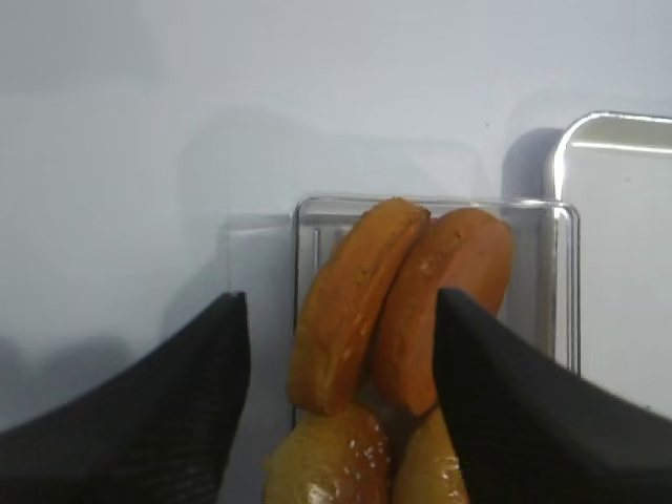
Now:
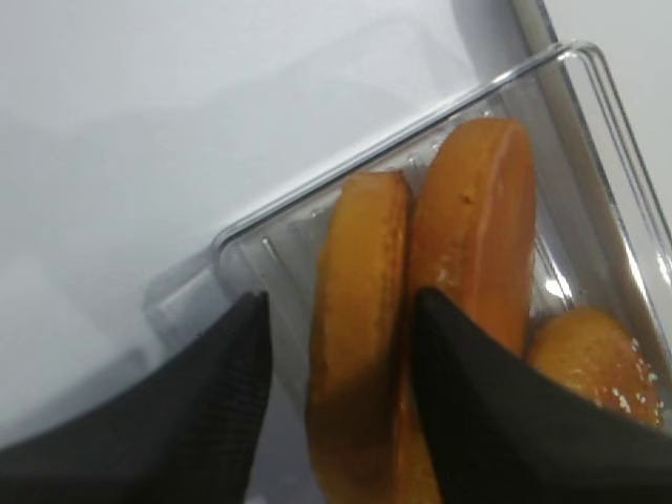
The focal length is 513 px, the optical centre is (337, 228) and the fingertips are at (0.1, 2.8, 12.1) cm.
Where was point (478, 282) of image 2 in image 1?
[442, 282]
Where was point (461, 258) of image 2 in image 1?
[440, 261]
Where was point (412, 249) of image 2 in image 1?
[414, 247]
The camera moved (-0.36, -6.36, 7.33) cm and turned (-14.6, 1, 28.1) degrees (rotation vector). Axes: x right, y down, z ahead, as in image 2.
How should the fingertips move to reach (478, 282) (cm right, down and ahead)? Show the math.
In image 1: (442, 282)
Lens distortion: small
With the camera's turn undone = (442, 282) rotated by (14.6, -1, -28.1) degrees = (416, 101)
Shift in y = 101 − 282 = -181 px
Pixels from centre = 101 − 228 = -127 px
Depth = (focal length × move down − pixels from centre × move ahead) ÷ shift = (513 × (-6.36) − (-127) × 7.33) ÷ (-181) = (-3262.68 − (-930.91)) ÷ (-181) = -2331.77 ÷ (-181) = 12.9 cm
Right of the camera = (x − centre x) × depth ÷ focal length = (478 − 337) × 12.9 ÷ 513 = 3.5 cm
Down from the camera = (y − centre y) × depth ÷ focal length = (282 − 228) × 12.9 ÷ 513 = 1.4 cm
Offset = (right, down, depth) − fingertips = (3.5, 1.4, 12.9) − (0.1, 2.8, 12.1) = (3.4, -1.4, 0.8) cm
Between the fingers? maybe
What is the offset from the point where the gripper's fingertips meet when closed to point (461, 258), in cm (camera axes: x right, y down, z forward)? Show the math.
In image 1: (440, 261)
Lens distortion: small
With the camera's turn undone = (440, 261) rotated by (14.6, -1, -28.1) degrees = (405, 82)
Shift in y = 82 − 258 = -176 px
Pixels from centre = 82 − 228 = -146 px
Depth = (focal length × move down − pixels from centre × move ahead) ÷ shift = (513 × (-6.36) − (-146) × 7.33) ÷ (-176) = (-3262.68 − (-1070.18)) ÷ (-176) = -2192.5 ÷ (-176) = 12.5 cm
Right of the camera = (x − centre x) × depth ÷ focal length = (461 − 337) × 12.5 ÷ 513 = 3.0 cm
Down from the camera = (y − centre y) × depth ÷ focal length = (258 − 228) × 12.5 ÷ 513 = 0.7 cm
Offset = (right, down, depth) − fingertips = (3.0, 0.7, 12.5) − (0.1, 2.8, 12.1) = (2.9, -2.1, 0.4) cm
Between the fingers? no
